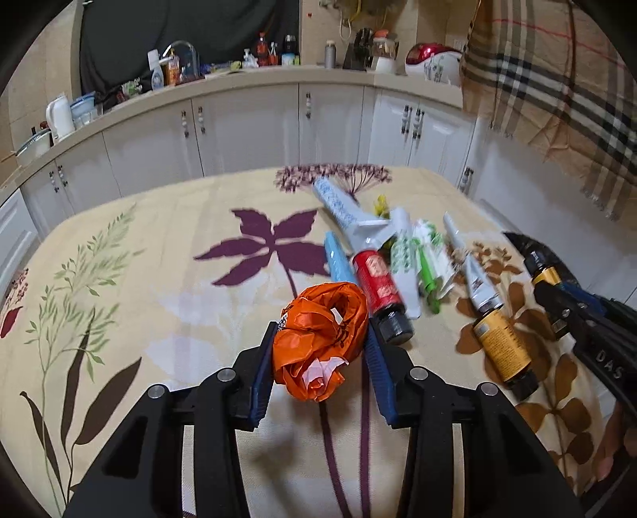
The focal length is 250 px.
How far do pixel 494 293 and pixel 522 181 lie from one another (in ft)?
1.61

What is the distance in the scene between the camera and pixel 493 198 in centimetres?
52.1

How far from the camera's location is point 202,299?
168 millimetres

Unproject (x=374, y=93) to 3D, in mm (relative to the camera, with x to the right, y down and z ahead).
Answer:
(238, -781, 877)

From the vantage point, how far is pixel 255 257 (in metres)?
0.20

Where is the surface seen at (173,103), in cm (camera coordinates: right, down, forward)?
(-57.5, -63.5, 65.5)

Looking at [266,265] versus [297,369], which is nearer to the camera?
[297,369]

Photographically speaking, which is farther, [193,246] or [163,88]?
[163,88]

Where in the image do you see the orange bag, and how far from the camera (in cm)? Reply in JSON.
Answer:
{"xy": [319, 339], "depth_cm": 9.8}

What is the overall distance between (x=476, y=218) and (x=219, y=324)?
11.97 inches

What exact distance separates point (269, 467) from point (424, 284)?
0.15 metres

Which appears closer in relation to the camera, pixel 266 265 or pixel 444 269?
pixel 444 269

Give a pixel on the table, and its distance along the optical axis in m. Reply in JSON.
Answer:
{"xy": [159, 259], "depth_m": 0.197}

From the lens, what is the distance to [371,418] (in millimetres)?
115

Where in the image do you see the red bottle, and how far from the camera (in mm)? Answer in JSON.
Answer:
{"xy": [376, 285], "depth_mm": 159}

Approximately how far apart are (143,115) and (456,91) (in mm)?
1101

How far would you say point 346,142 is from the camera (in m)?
1.03

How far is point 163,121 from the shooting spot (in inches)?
27.06

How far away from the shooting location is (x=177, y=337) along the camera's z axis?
0.471ft

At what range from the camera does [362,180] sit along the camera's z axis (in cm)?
31.3
